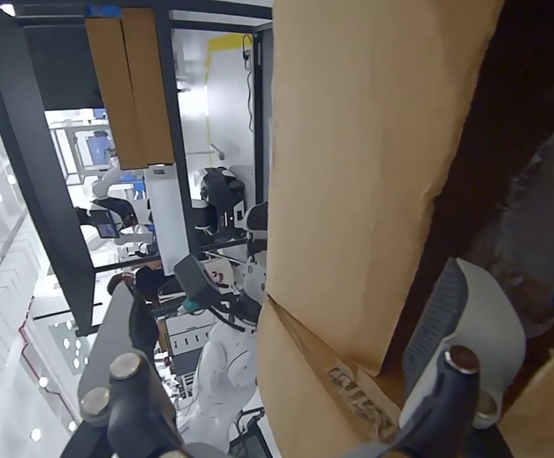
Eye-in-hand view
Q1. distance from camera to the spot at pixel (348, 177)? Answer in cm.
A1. 15.9

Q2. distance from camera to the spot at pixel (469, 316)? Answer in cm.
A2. 7.3

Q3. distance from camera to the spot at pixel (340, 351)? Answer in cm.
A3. 20.2

